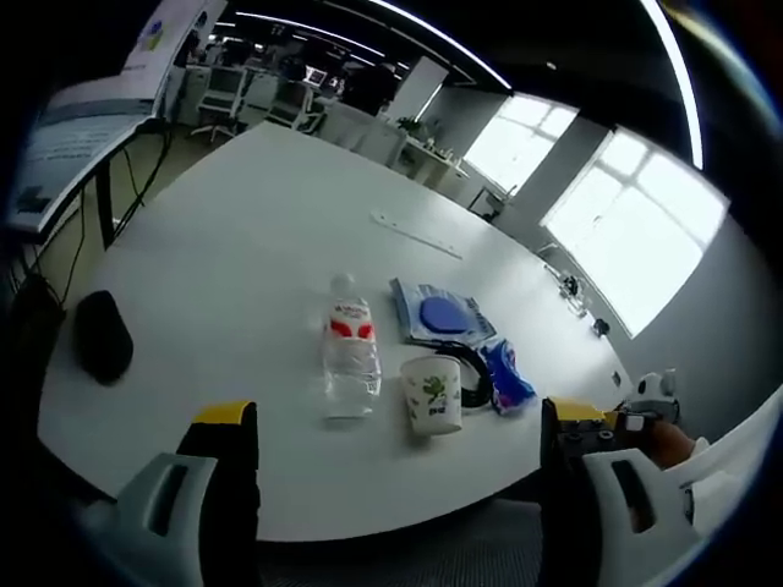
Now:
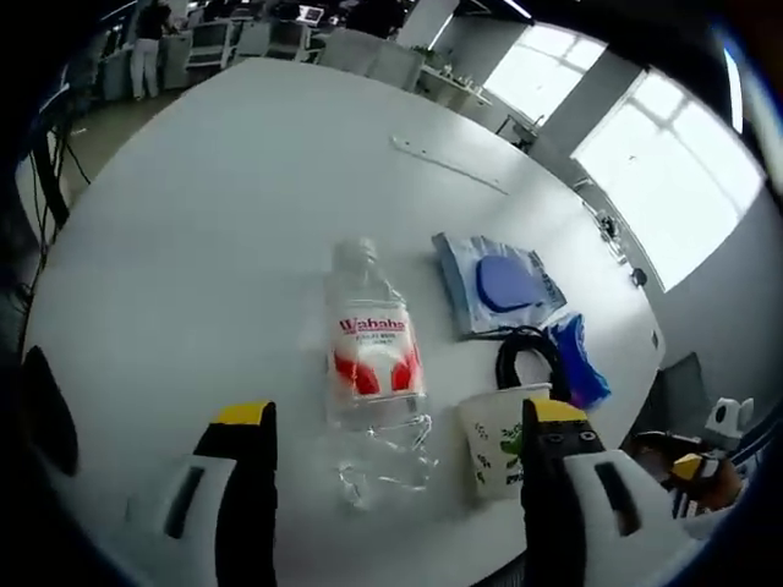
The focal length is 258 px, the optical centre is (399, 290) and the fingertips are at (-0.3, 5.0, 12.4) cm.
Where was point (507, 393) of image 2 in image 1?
[428, 359]
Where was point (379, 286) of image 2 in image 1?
[357, 296]
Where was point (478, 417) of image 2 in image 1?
[410, 374]
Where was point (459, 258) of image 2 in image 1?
[407, 296]
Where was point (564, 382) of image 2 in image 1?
[491, 384]
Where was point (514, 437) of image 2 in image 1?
[430, 383]
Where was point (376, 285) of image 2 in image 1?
[355, 295]
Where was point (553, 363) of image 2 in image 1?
[481, 371]
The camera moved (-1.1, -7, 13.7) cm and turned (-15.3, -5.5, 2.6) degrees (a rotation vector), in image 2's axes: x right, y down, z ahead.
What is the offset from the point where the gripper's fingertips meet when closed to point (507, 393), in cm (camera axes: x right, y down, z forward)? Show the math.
Same point in image 1: (428, 359)
Lens distortion: too large to triangulate
Depth by eye ≈ 15.0 cm
Right of the camera ≈ 7.1 cm
Down from the camera ≈ 6.8 cm
From the fingertips = (right, down, depth) - fingertips = (7.1, 6.8, 15.0) - (-0.3, 5.0, 12.4) = (7.4, 1.8, 2.6) cm
Between the fingers? no
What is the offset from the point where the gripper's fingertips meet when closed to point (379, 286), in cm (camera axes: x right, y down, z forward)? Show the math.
Same point in image 1: (357, 296)
Lens distortion: small
With the camera's turn undone = (357, 296) rotated by (15.3, 5.5, -2.6) degrees = (380, 228)
Disparity in y = 228 - 286 = -58 px
Pixels from centre = 228 - 290 = -62 px
Depth = (focal length · move down - pixels from centre · move ahead) / disparity = (258 · (-7) - (-62) · 13.7) / (-58) = (-1806 - (-849.4)) / (-58) = -956.6 / (-58) = 16.5 cm
Right of the camera = (x - centre x) · depth / focal length = (379 - 399) · 16.5 / 258 = -1.3 cm
Down from the camera = (y - centre y) · depth / focal length = (286 - 290) · 16.5 / 258 = -0.3 cm
From the fingertips = (right, down, depth) - fingertips = (-1.3, -0.3, 16.5) - (-0.3, 5.0, 12.4) = (-1.0, -5.3, 4.1) cm
Between the fingers? no
